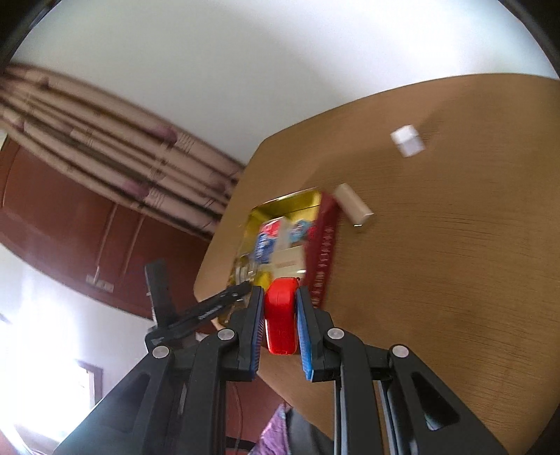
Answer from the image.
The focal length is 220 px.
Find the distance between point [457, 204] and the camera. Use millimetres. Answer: 182 mm.
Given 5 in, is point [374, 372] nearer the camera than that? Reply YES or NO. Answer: YES.
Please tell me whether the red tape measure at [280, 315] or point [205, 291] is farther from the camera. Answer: Point [205, 291].
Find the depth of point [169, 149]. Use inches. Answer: 34.4 in.
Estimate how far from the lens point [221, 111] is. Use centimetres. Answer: 66.1 cm.
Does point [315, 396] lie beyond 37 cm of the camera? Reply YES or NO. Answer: NO.
